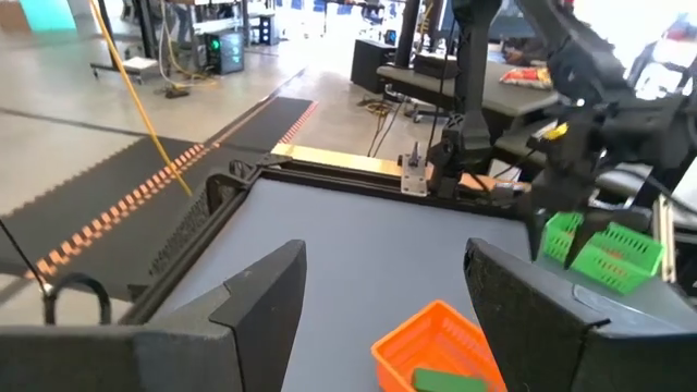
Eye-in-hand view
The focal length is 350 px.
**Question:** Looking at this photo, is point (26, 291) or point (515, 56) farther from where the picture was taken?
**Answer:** point (26, 291)

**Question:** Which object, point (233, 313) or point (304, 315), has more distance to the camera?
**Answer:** point (304, 315)

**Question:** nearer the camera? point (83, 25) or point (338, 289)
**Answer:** point (338, 289)

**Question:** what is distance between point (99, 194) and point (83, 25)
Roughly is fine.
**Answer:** 169 in

